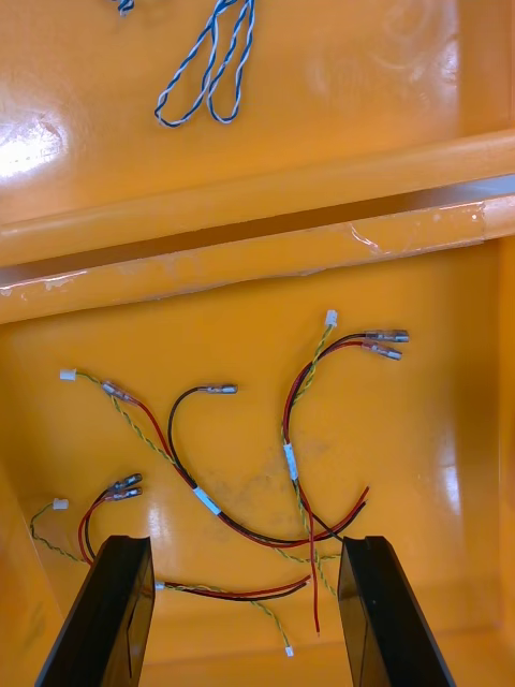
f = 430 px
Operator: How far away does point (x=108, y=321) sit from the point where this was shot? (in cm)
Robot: 23.1 centimeters or so.
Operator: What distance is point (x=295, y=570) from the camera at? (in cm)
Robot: It's 27.7 centimeters away.
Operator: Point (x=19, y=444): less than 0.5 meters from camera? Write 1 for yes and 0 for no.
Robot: 1
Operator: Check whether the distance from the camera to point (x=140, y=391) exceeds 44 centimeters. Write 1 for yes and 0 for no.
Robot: 0
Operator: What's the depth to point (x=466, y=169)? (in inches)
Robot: Maybe 5.8 inches.
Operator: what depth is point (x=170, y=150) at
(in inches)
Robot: About 8.1 inches from the camera.
